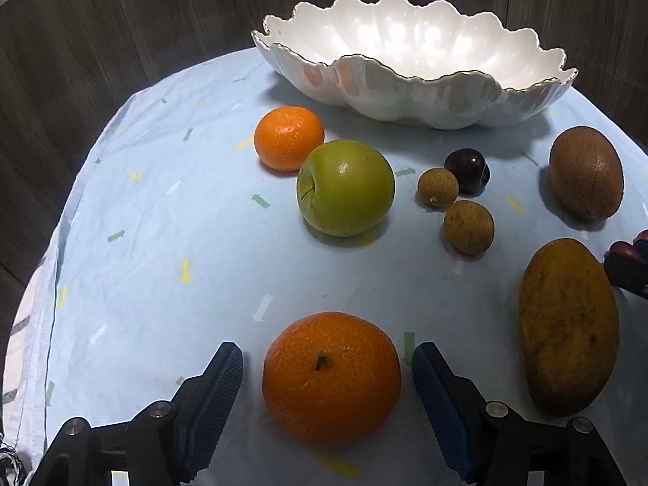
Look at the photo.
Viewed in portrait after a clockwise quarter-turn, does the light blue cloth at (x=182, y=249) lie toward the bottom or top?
Top
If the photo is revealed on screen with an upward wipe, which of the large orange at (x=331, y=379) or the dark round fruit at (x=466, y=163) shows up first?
The large orange
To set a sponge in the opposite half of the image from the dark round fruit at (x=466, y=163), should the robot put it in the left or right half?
Left
